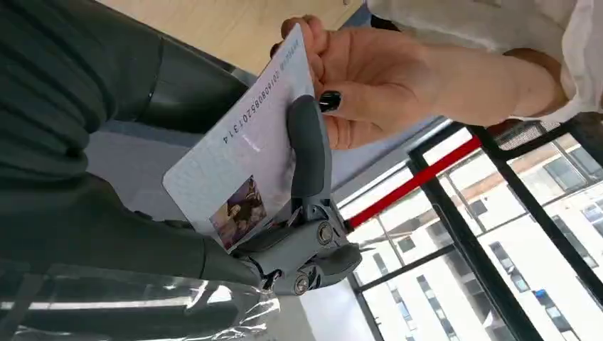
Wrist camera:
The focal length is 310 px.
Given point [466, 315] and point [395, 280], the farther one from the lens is point [395, 280].
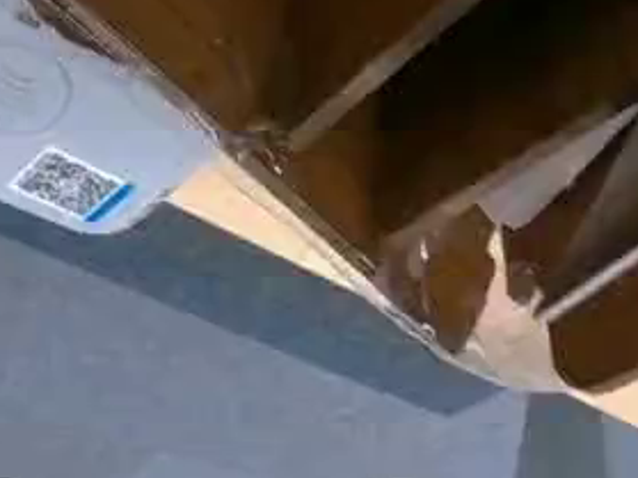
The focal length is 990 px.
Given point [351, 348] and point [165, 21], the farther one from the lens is point [351, 348].
